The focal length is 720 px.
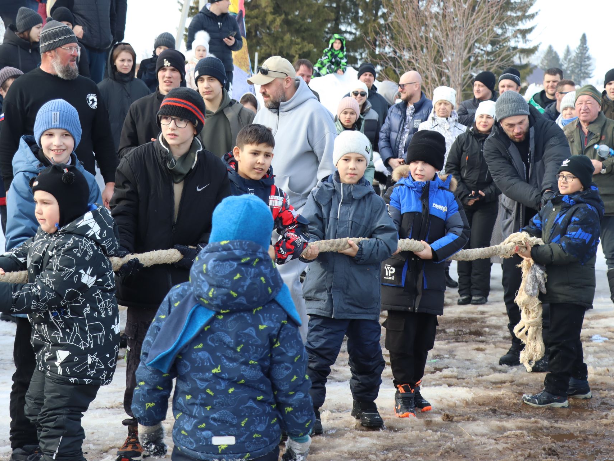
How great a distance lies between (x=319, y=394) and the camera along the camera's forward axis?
4.32 metres

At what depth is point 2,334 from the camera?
6.66 m

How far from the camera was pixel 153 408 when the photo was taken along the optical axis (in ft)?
8.88

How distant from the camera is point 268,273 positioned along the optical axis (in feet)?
8.67

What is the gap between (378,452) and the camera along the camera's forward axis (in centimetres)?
412

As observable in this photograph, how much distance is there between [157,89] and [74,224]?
267 cm

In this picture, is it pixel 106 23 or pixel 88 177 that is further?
pixel 106 23

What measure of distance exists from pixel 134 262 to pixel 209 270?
116cm

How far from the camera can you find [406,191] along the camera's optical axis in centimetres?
493

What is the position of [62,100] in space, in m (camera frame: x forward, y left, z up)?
(4.00, 1.37, 0.73)

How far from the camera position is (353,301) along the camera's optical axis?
4.32m

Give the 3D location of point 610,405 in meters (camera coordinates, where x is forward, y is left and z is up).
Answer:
(5.20, -2.20, -1.27)

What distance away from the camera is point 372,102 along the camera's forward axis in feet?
33.9

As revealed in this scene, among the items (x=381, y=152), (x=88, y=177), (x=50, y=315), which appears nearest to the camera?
(x=50, y=315)

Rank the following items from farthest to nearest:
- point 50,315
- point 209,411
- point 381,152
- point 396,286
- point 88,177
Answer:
point 381,152 > point 396,286 > point 88,177 > point 50,315 > point 209,411

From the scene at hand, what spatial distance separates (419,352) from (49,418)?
100 inches

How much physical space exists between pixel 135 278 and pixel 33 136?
0.99 meters

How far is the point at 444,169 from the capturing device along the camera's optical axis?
26.8ft

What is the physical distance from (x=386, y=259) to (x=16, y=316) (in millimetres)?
2412

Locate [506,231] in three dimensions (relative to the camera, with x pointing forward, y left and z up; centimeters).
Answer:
(642, -178, -1)

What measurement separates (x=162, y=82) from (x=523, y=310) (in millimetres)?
3284

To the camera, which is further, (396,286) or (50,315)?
(396,286)

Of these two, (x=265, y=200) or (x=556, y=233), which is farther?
(x=556, y=233)
